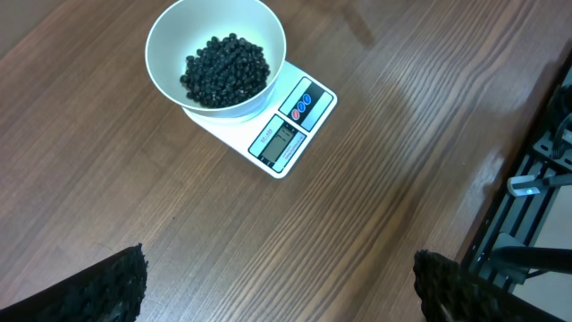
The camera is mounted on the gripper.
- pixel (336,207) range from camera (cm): 40.2
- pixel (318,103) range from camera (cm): 41.9
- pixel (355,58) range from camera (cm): 45.9
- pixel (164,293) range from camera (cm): 37.1
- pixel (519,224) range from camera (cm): 39.4
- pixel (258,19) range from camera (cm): 38.0
